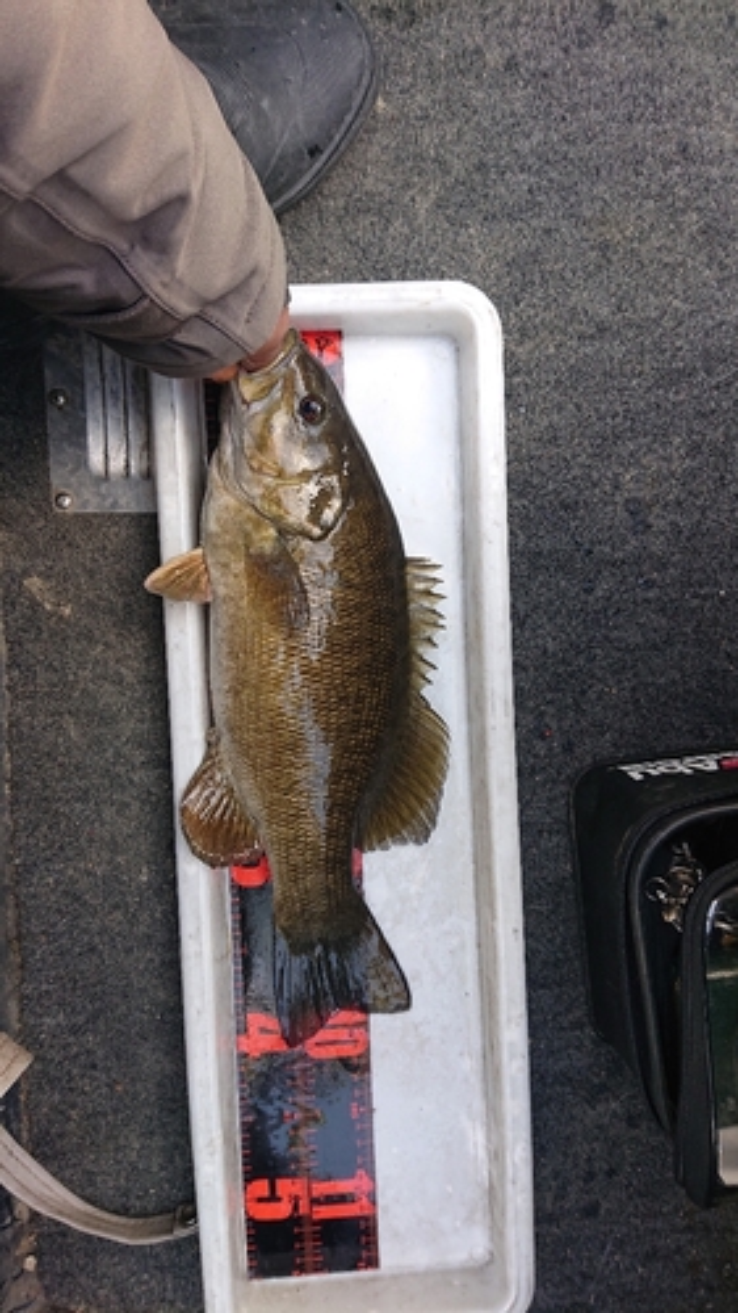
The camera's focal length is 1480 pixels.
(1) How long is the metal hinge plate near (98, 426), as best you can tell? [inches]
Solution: 4.5 inches
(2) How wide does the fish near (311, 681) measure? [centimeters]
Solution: 12.4 centimeters
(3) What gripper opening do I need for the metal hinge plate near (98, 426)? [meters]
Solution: 0.063 meters
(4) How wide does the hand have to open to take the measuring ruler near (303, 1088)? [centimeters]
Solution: 7.9 centimeters
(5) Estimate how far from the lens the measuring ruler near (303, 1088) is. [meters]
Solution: 0.930 meters
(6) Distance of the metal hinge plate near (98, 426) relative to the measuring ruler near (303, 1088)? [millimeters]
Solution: 432 millimeters
